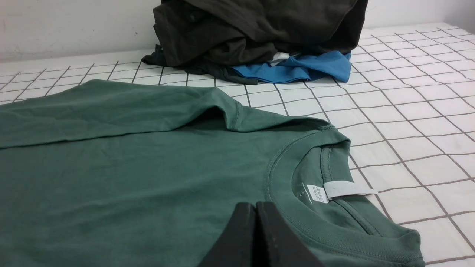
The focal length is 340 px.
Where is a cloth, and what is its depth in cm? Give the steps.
Pixel: (304, 68)
Endpoints: (233, 68), (350, 66)
Apparent size = √((350 - 233)² + (68 - 66)²) = 117 px
Actual size ≈ 19.3 cm
Depth = focal length · actual size / apparent size = 340 · 19.3 / 117 = 56.1 cm
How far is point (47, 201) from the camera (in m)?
0.352
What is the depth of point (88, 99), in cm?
51.6
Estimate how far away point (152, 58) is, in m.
0.665
